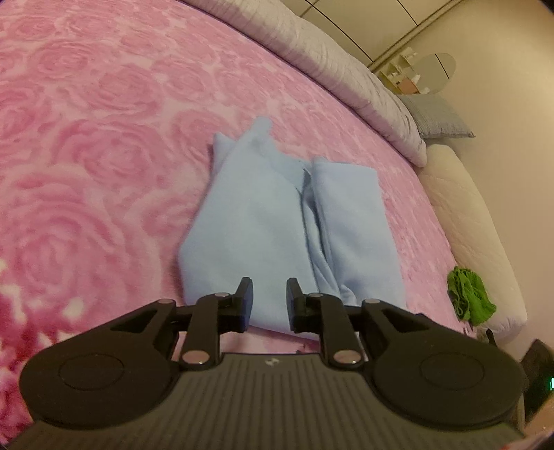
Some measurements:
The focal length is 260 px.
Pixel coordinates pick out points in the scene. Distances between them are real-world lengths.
What's the straight distance from the spot at pixel <193, 135> over to the spot at pixel <445, 299>? Answer: 773 millimetres
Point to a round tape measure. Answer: I don't see a round tape measure.
